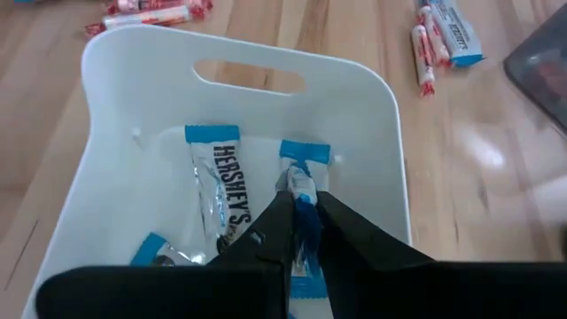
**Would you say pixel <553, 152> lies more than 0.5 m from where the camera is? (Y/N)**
N.

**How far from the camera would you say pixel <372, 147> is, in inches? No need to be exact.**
~6 in.

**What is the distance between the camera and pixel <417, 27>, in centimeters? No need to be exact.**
~27 cm.

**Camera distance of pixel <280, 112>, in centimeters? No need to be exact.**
~17 cm.

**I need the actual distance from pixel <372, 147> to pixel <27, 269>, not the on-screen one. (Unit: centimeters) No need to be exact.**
~19 cm.

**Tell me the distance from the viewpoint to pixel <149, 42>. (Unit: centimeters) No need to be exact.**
~13 cm.

